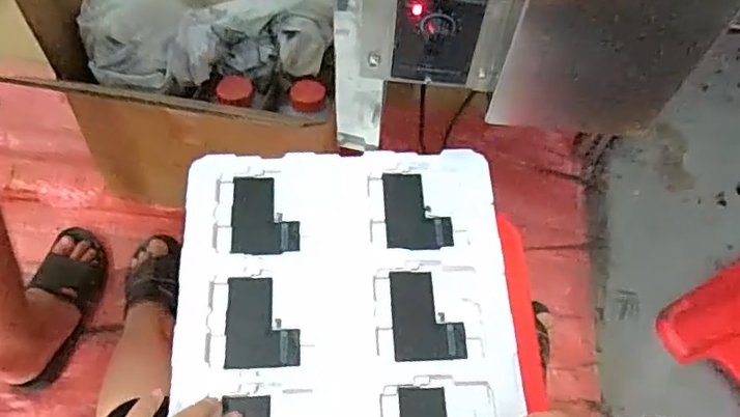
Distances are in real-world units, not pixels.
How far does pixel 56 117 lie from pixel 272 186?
81.9 centimetres

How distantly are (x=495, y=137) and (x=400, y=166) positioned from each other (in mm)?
533

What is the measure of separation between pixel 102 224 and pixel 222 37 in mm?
401

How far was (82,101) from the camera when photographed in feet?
2.833

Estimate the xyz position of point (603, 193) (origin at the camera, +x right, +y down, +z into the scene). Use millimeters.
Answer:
(422, -27, 1116)

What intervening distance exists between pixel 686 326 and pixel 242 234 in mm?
776

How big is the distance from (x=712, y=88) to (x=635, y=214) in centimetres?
36.6

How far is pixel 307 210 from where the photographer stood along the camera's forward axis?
1.896ft

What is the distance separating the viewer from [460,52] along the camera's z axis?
1.489 ft

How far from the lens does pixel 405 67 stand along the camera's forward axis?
0.472 meters

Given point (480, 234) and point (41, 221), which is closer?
point (480, 234)

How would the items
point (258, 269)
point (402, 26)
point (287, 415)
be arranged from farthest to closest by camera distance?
point (258, 269) → point (287, 415) → point (402, 26)

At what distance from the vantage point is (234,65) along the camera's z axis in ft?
2.837

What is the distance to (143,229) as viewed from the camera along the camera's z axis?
1.044m

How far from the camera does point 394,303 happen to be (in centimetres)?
53.9

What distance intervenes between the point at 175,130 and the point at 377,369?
0.518 metres

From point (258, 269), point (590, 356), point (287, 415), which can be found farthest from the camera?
point (590, 356)

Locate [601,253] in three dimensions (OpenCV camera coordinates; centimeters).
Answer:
(40.8, 7.9, 108.8)

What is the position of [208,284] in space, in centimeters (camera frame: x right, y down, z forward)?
(-13.9, 6.6, 53.4)

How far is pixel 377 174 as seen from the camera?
0.591 m

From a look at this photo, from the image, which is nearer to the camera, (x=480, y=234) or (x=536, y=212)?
(x=480, y=234)

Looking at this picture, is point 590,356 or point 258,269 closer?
point 258,269

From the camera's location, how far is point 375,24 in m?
0.446
